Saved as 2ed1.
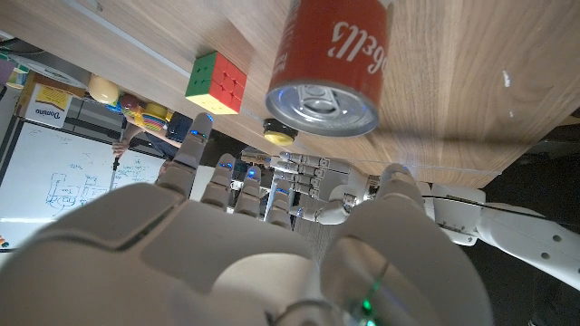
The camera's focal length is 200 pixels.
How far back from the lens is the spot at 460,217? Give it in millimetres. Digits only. 367
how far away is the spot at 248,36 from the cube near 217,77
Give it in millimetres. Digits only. 65
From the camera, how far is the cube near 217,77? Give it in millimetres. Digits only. 259
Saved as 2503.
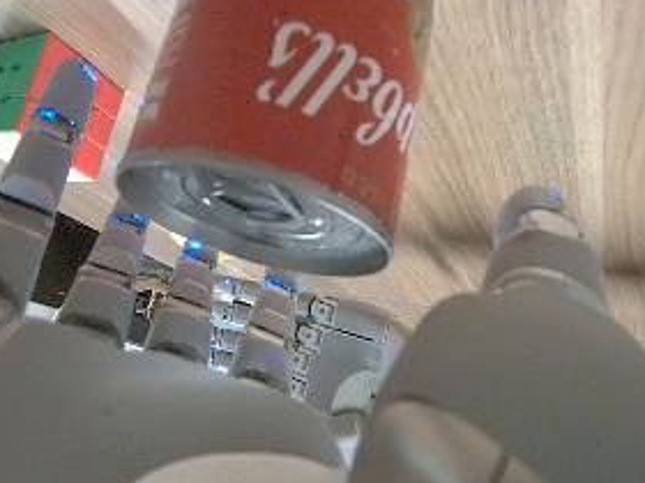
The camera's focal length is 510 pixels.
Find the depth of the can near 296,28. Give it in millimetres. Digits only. 98
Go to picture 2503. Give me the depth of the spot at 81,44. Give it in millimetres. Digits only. 260
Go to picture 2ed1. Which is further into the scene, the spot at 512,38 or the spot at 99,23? spot at 99,23
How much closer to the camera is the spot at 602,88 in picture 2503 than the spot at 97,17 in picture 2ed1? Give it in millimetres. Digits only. 45
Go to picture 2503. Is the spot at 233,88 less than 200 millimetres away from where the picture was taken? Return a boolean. True
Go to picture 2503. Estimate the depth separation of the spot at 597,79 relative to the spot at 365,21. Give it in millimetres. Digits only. 101
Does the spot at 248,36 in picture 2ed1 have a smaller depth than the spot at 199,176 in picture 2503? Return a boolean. False
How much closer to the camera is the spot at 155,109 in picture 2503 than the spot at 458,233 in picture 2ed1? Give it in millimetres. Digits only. 268
